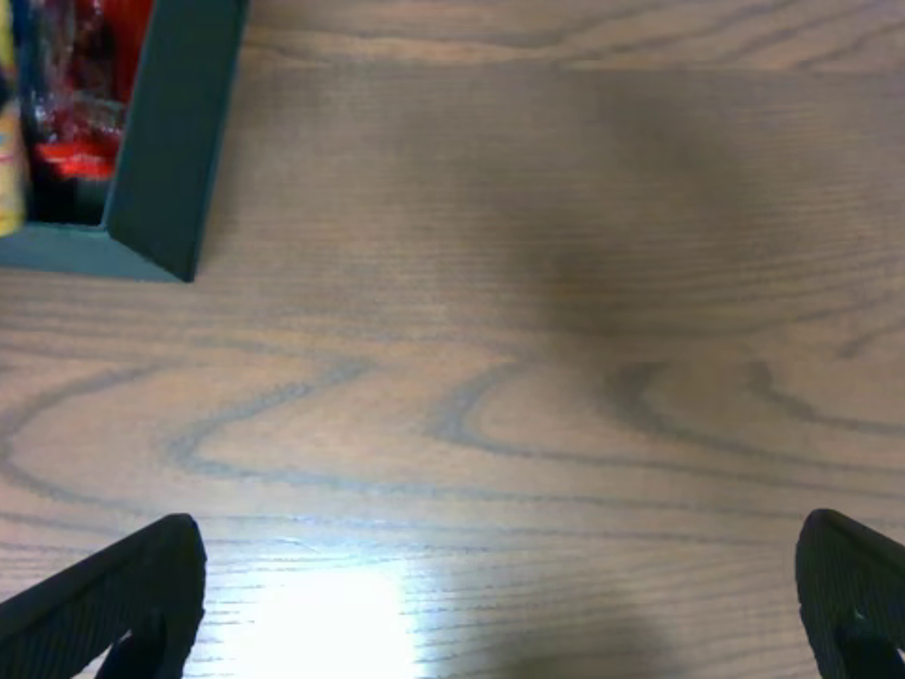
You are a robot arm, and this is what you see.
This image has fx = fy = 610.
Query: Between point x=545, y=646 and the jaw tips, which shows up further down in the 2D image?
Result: point x=545, y=646
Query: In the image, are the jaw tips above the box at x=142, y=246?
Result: no
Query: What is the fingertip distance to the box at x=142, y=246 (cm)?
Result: 26.0
